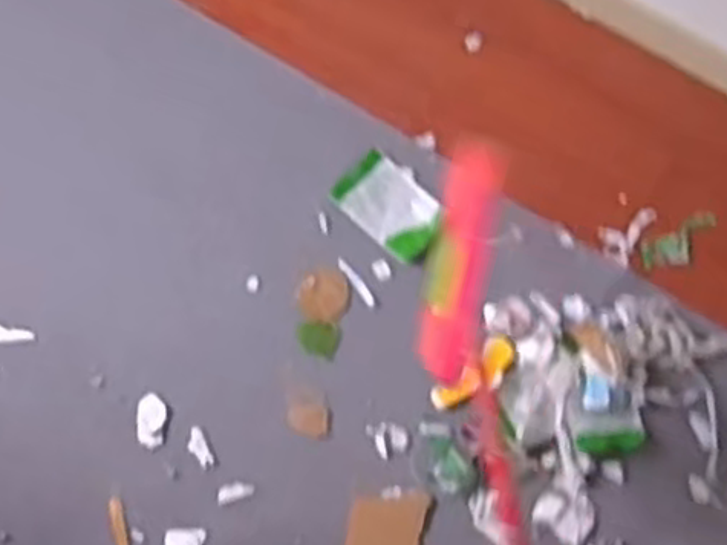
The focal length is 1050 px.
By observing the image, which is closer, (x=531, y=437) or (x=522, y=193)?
(x=531, y=437)

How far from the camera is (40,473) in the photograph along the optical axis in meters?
1.528

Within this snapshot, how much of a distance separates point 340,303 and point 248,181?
246 millimetres

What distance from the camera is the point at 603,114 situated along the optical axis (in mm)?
1718

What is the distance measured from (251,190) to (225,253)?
10.9 cm

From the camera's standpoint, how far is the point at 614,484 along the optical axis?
5.140 ft

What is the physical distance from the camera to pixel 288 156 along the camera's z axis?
5.492 ft

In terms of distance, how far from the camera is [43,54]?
1.714 m

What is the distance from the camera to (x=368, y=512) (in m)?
1.537

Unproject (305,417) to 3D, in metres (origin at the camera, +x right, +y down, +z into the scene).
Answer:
(-0.087, 0.217, 1.575)

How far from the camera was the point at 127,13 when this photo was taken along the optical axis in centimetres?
174.7

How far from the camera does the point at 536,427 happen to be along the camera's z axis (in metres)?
1.576

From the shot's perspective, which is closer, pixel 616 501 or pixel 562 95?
pixel 616 501

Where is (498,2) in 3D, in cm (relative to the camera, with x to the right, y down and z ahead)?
(22.1, -44.4, 173.3)

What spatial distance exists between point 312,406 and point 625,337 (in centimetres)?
49.0

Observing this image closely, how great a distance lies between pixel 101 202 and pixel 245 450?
1.472 ft

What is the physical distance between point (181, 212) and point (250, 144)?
0.508 ft

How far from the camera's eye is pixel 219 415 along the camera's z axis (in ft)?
5.148

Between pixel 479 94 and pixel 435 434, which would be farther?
pixel 479 94

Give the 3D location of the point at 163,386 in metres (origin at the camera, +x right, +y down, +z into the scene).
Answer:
(-0.301, 0.171, 1.569)

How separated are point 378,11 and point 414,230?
397 millimetres
